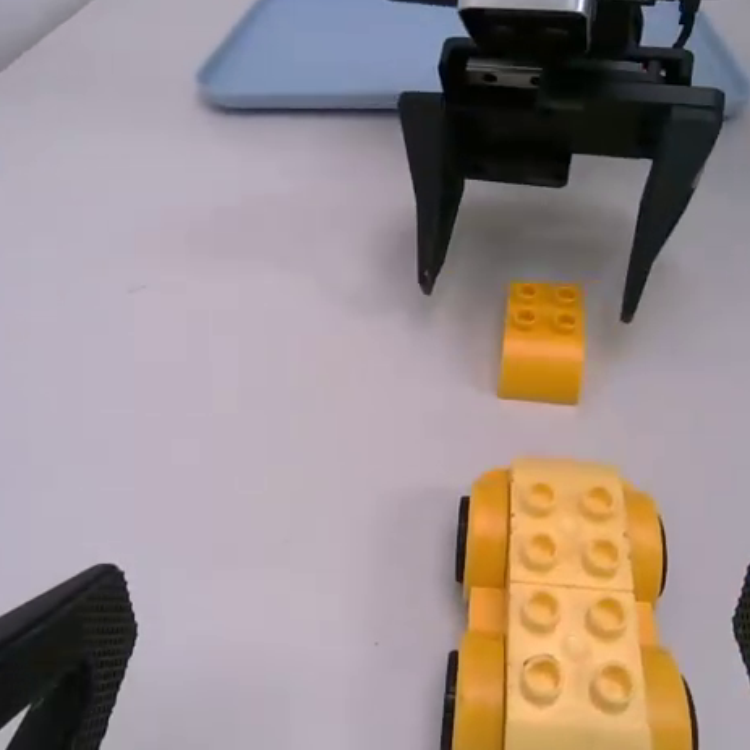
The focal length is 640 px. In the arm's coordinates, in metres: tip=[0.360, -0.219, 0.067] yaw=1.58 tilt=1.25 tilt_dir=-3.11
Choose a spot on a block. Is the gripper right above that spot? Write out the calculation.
Block: pixel (541, 344)
Where the gripper would land: (458, 741)
Error right in the picture ≈ 0.036 m
Error up in the picture ≈ 0.138 m
Picture right, in the arm's axes = (cos(yaw), sin(yaw)) = (cos(1.58), sin(1.58)) = (-0.009, 1.000)
Picture up, in the arm's axes = (-sin(yaw), cos(yaw)) = (-1.000, -0.009)
Move = error right * picture right + error up * picture up = 0.036 * (-0.009, 1.000) + 0.138 * (-1.000, -0.009) = (-0.138, 0.035) m
Goal = tip + move = (0.360, -0.219) + (-0.138, 0.035) = (0.222, -0.184) m
Distance to move = sqrt((-0.138)^2 + 0.035^2) = 0.142 m
Lined up (within 0.02 m)? 0.142 >= 0.02, so no
